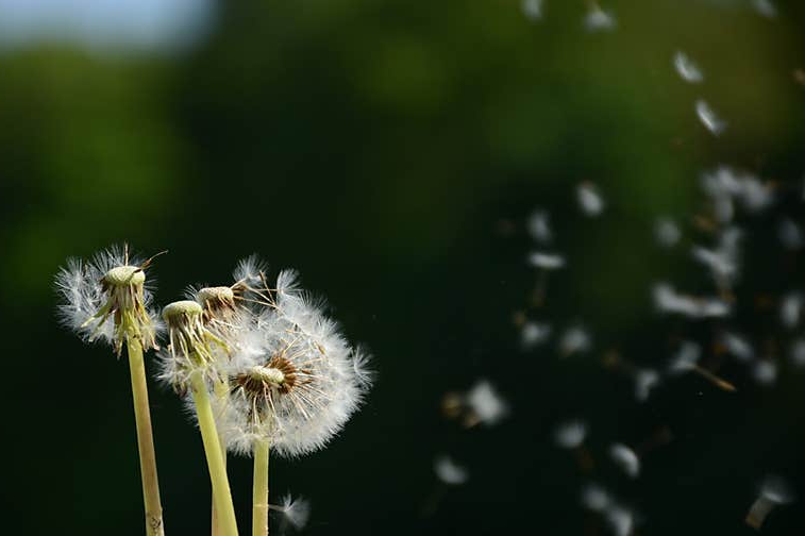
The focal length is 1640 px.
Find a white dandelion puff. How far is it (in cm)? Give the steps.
Location: (290, 379)
Edge pixels: (250, 453), (318, 304)
Size in the image = √((318 − 250)² + (453 − 304)²) = 164 px
Physical size ≈ 4.4 cm
Depth = focal length × physical size ÷ size in the image = 1640 × 4.4 ÷ 164 = 44.0 cm
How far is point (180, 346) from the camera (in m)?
0.405
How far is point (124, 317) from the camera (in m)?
0.408
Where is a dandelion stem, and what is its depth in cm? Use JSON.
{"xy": [150, 485], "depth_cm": 40.9}
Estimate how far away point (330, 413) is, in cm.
45.0
